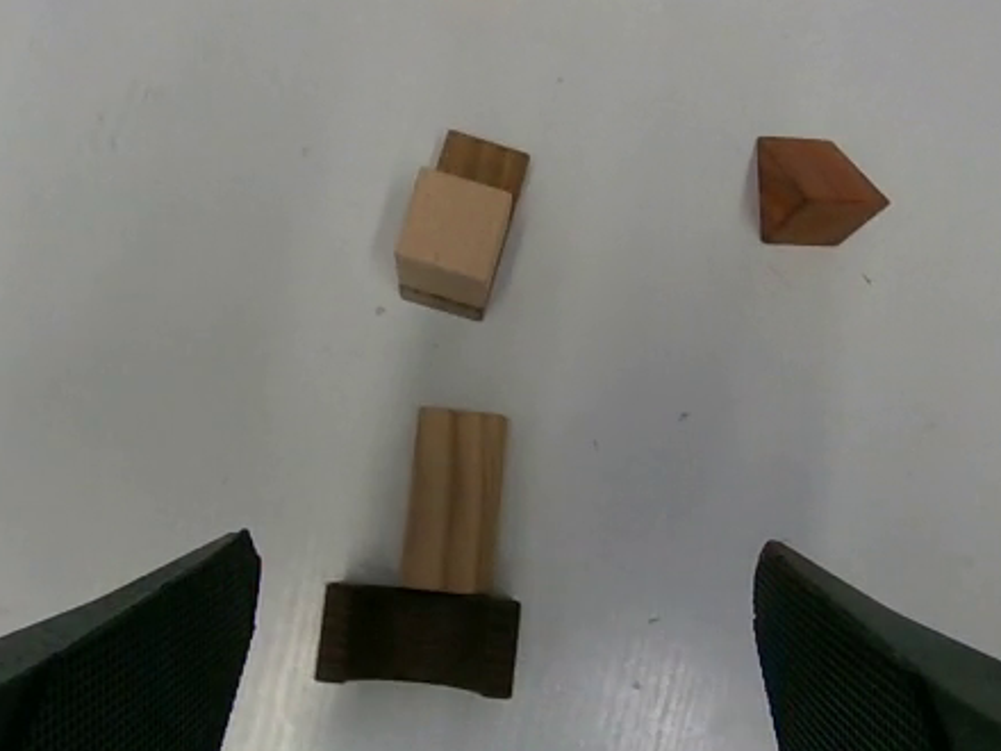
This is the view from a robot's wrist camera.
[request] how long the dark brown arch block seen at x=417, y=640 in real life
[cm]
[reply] ~6 cm
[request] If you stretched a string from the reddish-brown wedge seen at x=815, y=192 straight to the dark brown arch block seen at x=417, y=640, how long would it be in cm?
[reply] ~19 cm
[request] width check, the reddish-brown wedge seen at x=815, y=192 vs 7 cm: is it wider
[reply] nope
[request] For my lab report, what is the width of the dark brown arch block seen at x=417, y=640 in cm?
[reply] ~3 cm
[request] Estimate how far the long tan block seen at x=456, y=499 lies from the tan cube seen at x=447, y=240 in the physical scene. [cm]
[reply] ~8 cm
